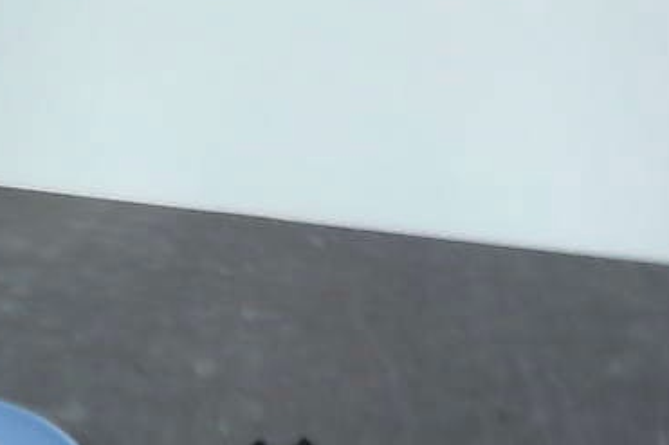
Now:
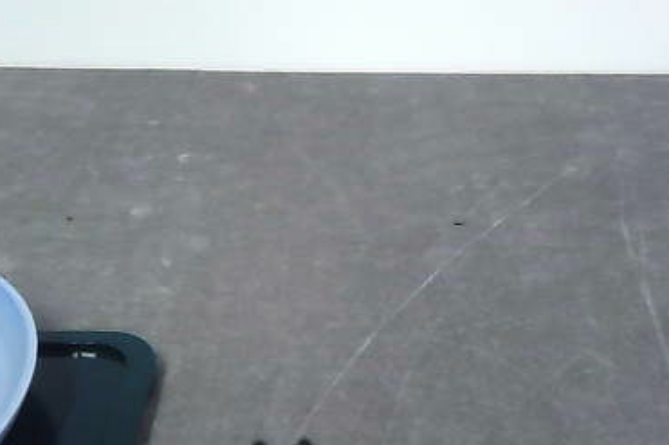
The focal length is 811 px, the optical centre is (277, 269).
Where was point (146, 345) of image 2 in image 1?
out of view
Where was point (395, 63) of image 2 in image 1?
[455, 232]
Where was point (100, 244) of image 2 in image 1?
[165, 400]
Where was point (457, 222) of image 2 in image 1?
[501, 415]
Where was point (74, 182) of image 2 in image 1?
[147, 330]
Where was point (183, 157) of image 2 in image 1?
[248, 313]
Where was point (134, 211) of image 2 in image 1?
[198, 368]
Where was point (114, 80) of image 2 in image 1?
[191, 221]
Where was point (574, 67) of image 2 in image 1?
[628, 253]
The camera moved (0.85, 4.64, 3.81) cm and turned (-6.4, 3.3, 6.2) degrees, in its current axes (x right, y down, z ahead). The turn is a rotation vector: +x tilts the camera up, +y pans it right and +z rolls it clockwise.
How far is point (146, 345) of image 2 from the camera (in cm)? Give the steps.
Same point in image 1: out of view, so can't triangulate
Estimated depth ≈ 35.0 cm
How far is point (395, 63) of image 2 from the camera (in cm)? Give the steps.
Same point in image 1: (455, 232)
Lens distortion: small
Corrected for the turn = (455, 232) rotated by (6.4, -3.3, -6.2) degrees = (399, 125)
Disparity in y = 125 - 63 = 62 px
Pixels from centre = 125 - 269 = -144 px
Depth = (focal length * move down - pixels from centre * move ahead) / disparity = (811 * 4.64 - (-144) * 3.81) / 62 = (3763.04 - (-548.64)) / 62 = 4311.68 / 62 = 69.5 cm
